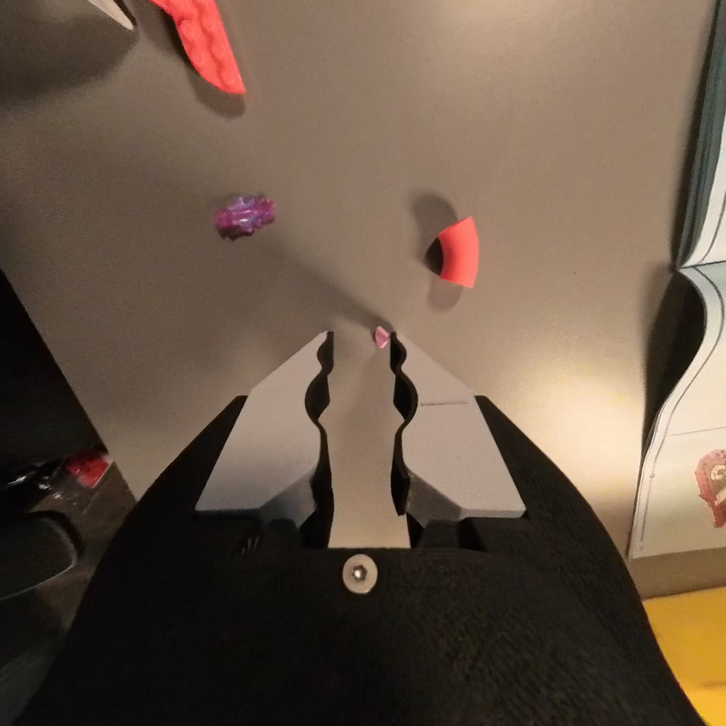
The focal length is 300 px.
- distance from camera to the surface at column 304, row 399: 9.4 centimetres
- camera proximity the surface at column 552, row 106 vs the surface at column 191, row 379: The surface at column 552, row 106
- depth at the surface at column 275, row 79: 12.1 centimetres
